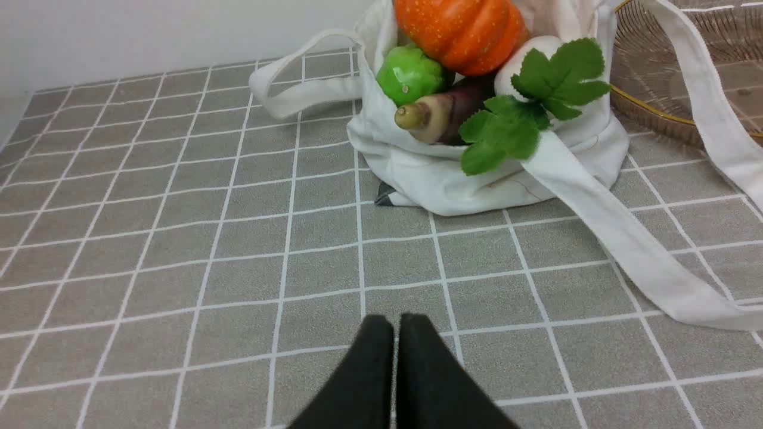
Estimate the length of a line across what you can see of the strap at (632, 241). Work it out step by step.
Real size ≈ 12.8 cm
Edge pixels: (532, 158), (738, 329)
Size in pixels = sqrt((738 - 532)^2 + (329 - 158)^2) = 268 px
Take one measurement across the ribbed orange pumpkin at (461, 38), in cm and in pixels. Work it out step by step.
Real size ≈ 7.2 cm
Edge pixels: (411, 38), (526, 38)
Size in pixels = 526 - 411 = 115 px
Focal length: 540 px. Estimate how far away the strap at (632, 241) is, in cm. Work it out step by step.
Distance from the camera = focal length * real size / size in pixels = 540 * 12.8 / 268 = 25.8 cm
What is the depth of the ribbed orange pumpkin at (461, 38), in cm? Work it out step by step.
Distance from the camera = focal length * real size / size in pixels = 540 * 7.2 / 115 = 33.8 cm
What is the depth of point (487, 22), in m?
0.311
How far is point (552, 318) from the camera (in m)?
0.273
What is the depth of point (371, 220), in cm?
33.8
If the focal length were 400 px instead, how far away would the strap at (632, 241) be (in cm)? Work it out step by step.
Distance from the camera = focal length * real size / size in pixels = 400 * 12.8 / 268 = 19.1 cm
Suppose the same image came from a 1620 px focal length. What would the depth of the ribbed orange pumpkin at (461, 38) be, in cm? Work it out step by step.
Distance from the camera = focal length * real size / size in pixels = 1620 * 7.2 / 115 = 101.4 cm
